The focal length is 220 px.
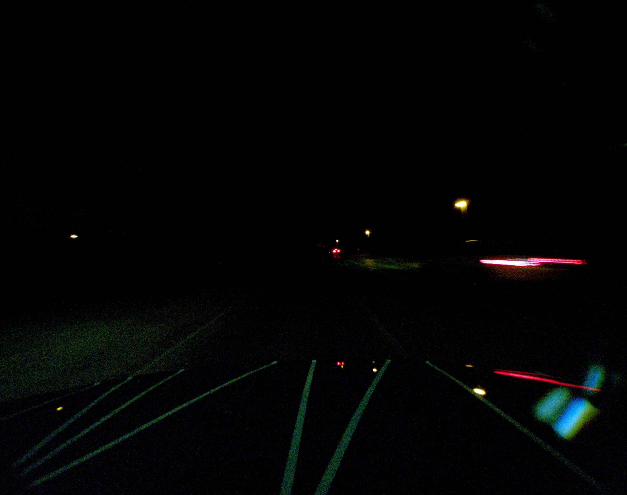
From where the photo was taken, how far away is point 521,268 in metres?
5.31

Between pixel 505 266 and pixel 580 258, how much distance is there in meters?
1.27

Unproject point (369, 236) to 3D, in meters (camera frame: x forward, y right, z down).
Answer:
(40.74, 10.09, -2.47)

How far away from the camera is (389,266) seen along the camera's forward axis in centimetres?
1791

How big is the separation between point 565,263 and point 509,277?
1.02 metres

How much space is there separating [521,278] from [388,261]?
60.3 feet

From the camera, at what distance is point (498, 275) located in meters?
5.89

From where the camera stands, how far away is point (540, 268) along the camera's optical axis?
16.2ft

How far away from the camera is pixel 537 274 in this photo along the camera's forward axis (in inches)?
197

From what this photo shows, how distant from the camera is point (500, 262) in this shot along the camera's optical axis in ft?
19.4

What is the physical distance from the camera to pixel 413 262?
1948cm

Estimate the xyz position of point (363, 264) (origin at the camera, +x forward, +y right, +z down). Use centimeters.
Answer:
(2078, 457, 140)

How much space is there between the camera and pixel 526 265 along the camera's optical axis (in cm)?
525

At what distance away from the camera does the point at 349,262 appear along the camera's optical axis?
2375 centimetres

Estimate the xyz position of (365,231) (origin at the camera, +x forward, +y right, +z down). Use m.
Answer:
(49.72, 11.41, -4.06)
